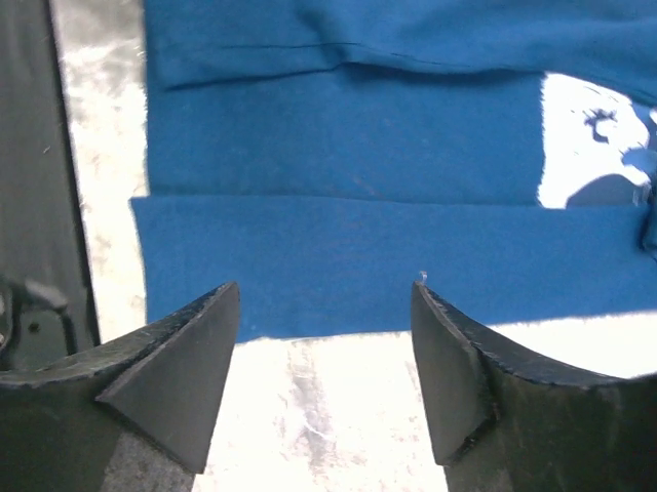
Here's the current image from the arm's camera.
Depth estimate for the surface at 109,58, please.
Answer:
I'd estimate 235 mm.
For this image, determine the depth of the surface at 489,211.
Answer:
Roughly 278 mm.
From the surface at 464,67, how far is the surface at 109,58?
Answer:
Best guess: 218 mm.
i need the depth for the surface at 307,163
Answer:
The camera is 257 mm from the surface at 307,163.
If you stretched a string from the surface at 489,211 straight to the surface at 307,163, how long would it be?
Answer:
129 mm or so.
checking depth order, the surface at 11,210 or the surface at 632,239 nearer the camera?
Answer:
The surface at 11,210, it seems.
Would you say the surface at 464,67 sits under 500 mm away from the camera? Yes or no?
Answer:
yes
